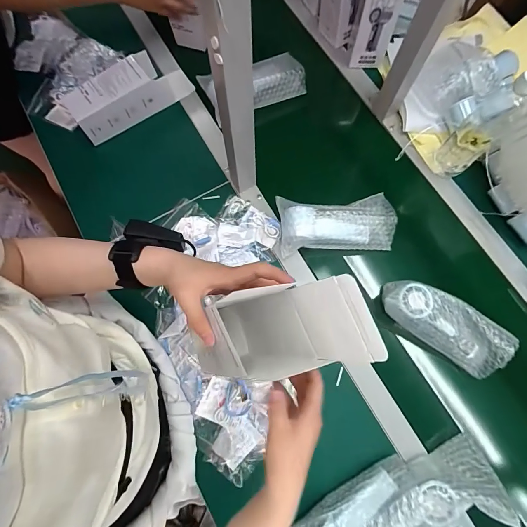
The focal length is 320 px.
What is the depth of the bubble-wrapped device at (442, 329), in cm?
52.2
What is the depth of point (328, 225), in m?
0.550
